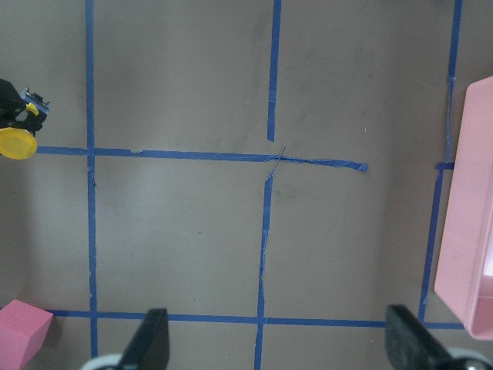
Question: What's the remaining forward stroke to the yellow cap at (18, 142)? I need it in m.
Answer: 0.198 m

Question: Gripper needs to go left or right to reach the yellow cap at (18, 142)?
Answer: Left

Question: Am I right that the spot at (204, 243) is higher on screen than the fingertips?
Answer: Yes

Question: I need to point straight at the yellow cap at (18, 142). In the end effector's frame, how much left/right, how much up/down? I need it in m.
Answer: Left: 0.241 m and up: 0.081 m

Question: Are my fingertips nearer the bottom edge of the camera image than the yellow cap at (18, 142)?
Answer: Yes

